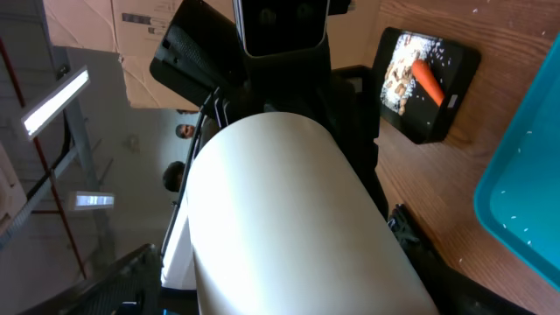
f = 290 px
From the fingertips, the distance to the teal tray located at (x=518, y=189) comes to 436 mm.
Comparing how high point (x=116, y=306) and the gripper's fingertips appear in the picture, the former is lower.
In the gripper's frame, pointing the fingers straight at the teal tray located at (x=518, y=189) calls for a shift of 325 mm to the right and 129 mm down.
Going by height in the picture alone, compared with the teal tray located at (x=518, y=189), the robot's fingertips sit lower.
